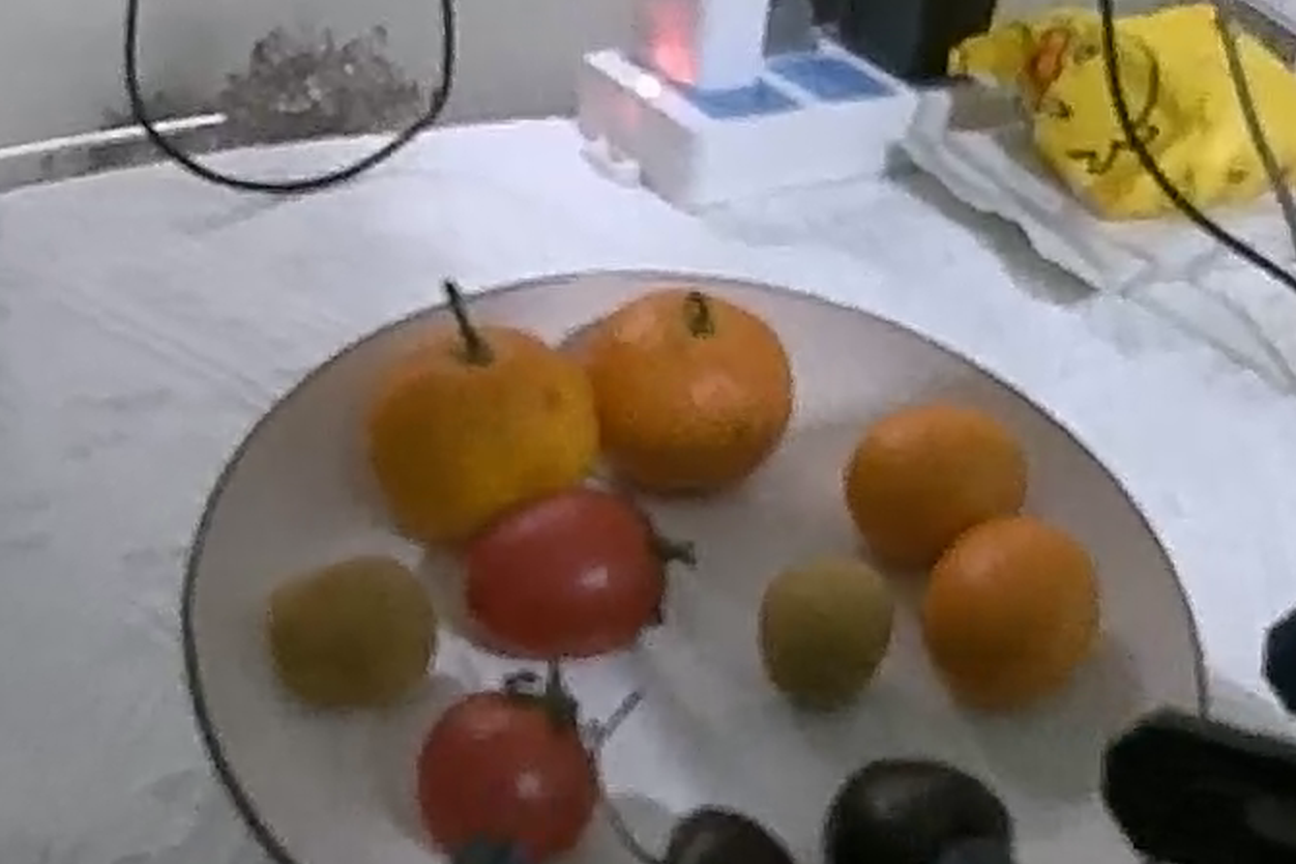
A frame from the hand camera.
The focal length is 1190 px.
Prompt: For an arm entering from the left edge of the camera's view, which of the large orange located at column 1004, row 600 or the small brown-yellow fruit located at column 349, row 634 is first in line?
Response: The small brown-yellow fruit.

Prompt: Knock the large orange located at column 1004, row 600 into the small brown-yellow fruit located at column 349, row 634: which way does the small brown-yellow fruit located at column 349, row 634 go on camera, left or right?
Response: Left.

